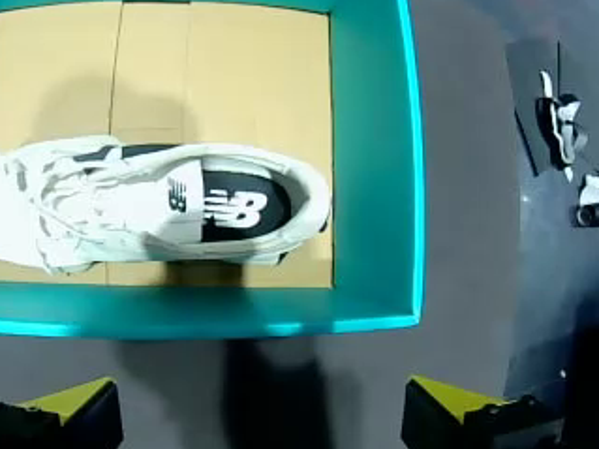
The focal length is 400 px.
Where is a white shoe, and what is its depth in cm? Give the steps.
Location: (145, 201)
Endpoints: (143, 150), (148, 261)
Size in pixels = √((148 − 143)² + (261 − 150)²) = 111 px
Actual size ≈ 7.1 cm
Distance = focal length × actual size ÷ size in pixels = 400 × 7.1 ÷ 111 = 25.6 cm
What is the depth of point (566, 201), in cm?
145.6
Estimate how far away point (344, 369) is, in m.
0.390
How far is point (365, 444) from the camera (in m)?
0.401
